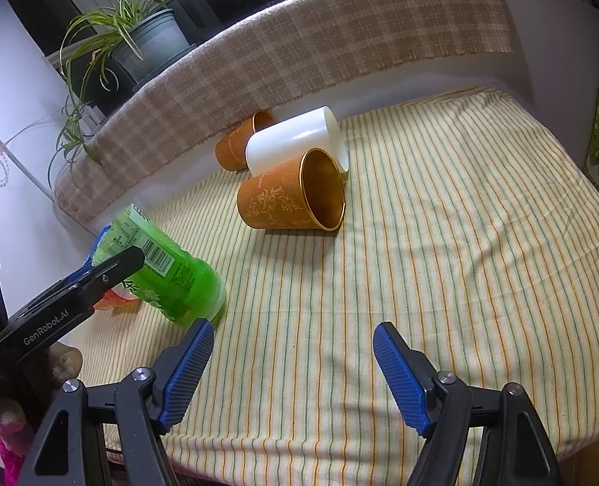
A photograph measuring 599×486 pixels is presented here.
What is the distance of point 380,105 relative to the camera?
0.327 metres

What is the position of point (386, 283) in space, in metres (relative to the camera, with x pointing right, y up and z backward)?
(0.066, -0.030, -0.190)

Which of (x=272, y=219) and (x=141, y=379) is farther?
(x=272, y=219)

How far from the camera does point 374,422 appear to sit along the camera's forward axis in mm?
133

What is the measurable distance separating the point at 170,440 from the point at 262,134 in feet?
1.064

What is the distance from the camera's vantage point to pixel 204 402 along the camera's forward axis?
187 mm

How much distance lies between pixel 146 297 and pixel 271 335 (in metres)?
0.107

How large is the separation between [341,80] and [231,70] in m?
0.146

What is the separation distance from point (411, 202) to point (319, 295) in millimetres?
118

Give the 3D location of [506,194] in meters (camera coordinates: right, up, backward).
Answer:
(0.186, 0.044, -0.179)

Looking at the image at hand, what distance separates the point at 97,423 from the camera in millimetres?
52

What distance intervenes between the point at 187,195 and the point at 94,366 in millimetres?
331

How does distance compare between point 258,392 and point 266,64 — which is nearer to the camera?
point 258,392

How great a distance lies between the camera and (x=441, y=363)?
0.138 meters

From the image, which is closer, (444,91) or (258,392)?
(258,392)

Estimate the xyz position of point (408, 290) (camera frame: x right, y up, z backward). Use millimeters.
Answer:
(80, -34, -179)

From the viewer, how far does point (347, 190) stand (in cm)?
26.5

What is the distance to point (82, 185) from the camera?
1.355 ft

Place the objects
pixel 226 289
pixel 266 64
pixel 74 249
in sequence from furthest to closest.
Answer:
pixel 74 249, pixel 266 64, pixel 226 289

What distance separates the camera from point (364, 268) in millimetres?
205

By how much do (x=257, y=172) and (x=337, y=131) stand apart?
10.2 centimetres

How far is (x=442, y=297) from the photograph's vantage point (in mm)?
164

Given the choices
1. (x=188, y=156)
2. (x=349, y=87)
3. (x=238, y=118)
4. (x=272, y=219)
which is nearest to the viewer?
(x=272, y=219)
